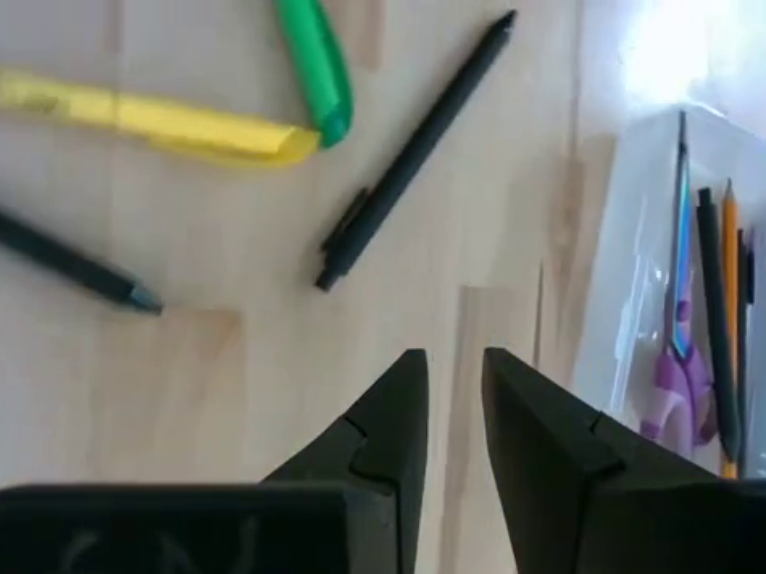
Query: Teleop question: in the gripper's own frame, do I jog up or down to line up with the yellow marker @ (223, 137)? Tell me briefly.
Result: You'd move up.
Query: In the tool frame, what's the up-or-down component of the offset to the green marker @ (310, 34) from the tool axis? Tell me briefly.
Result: Roughly 0.074 metres up.
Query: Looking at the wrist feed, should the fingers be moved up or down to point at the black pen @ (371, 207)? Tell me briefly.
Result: Up from the camera's view.
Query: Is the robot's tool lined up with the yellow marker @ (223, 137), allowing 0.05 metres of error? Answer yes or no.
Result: No
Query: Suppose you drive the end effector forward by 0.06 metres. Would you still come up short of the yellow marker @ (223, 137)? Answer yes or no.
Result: Yes
